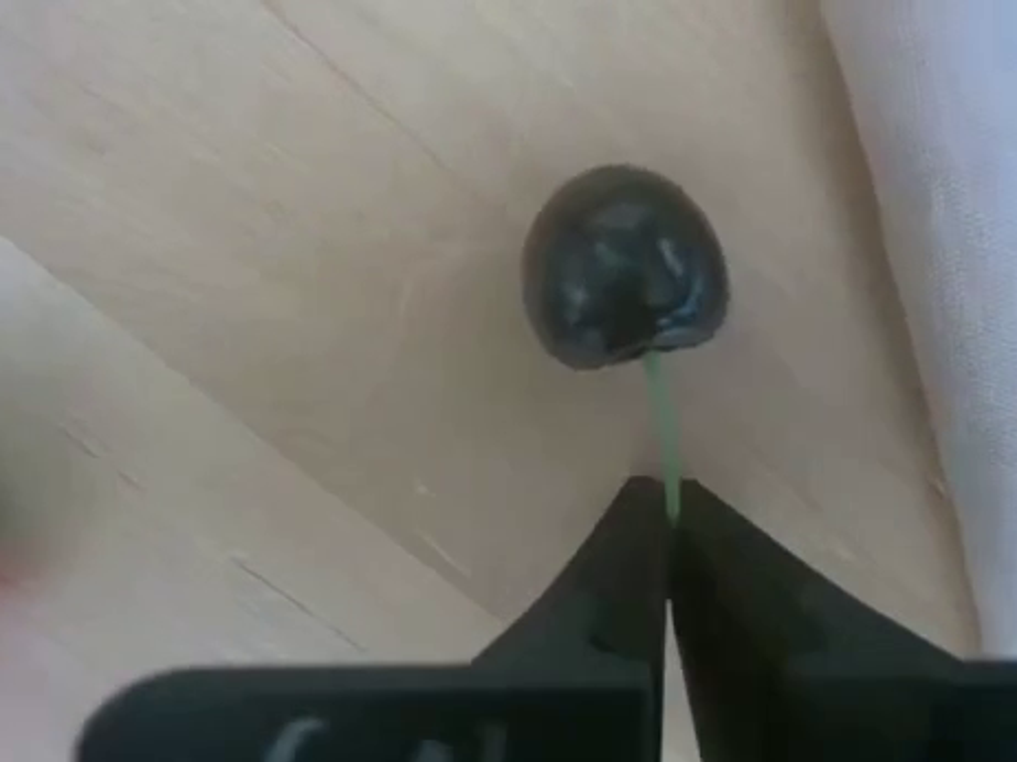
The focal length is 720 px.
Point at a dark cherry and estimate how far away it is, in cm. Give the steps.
Pixel: (624, 260)
Edge pixels: (525, 284), (716, 241)
Span in pixels = √((716 - 525)² + (284 - 241)²) = 196 px
Actual span ≈ 2.4 cm
Depth = focal length × actual span / span in pixels = 720 × 2.4 / 196 = 8.8 cm
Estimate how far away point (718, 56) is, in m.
0.09
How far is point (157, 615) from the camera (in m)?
0.10
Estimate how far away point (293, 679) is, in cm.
3.6
